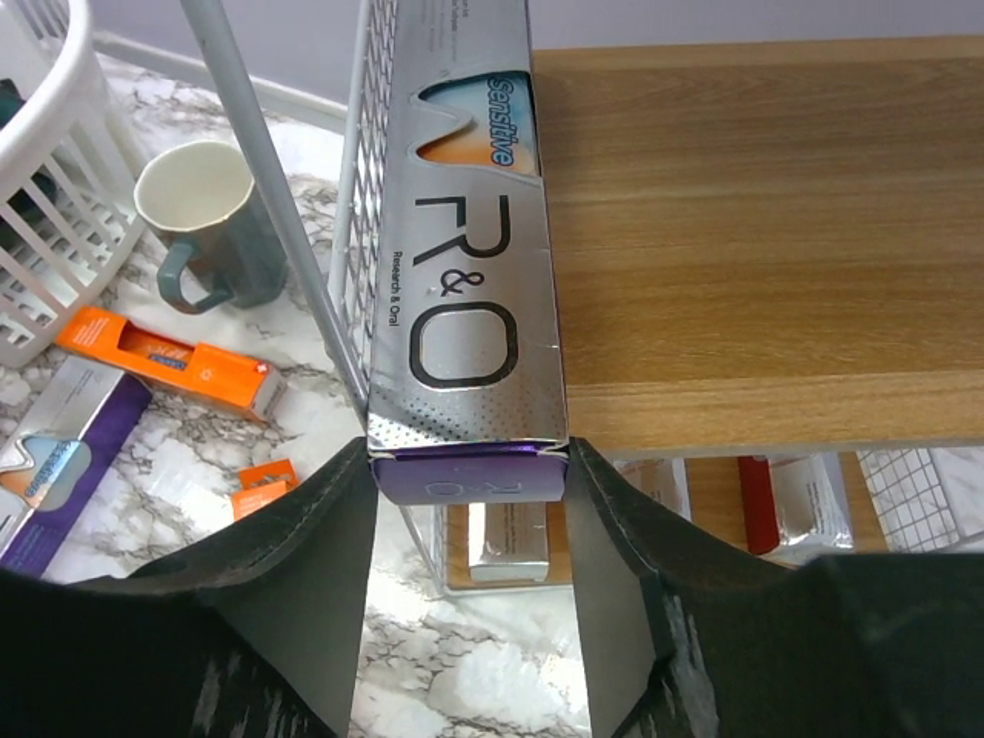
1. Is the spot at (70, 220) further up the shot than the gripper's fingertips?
Yes.
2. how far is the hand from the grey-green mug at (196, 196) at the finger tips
15 in.
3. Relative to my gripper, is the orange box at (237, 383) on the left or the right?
Left.
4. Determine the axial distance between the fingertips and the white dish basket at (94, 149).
13 in.
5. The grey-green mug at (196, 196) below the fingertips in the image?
No.
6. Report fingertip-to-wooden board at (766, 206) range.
6 in.
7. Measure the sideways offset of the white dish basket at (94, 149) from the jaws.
Left 11 in.
